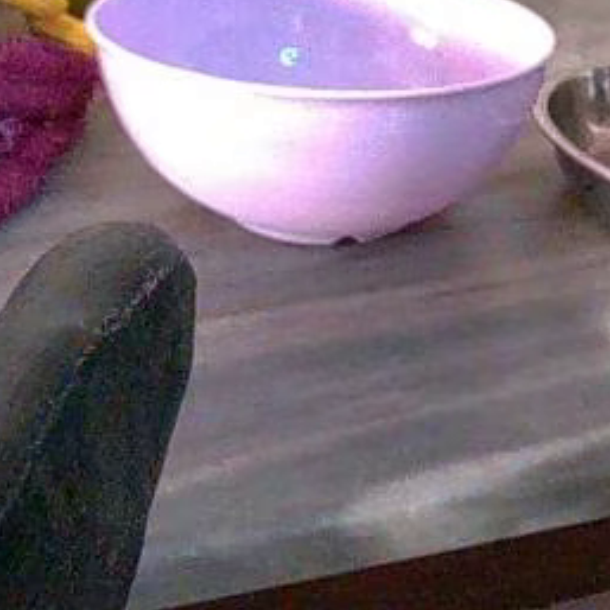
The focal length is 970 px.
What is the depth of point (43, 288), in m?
0.081
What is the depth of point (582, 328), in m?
0.264
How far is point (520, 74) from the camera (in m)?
0.267
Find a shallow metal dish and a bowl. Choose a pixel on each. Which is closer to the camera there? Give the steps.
Shallow metal dish: at (606, 119), depth ≈ 36.3 cm
Bowl: at (321, 103), depth ≈ 24.6 cm
Compare the depths: 24.6 < 36.3
Closer to the camera: bowl
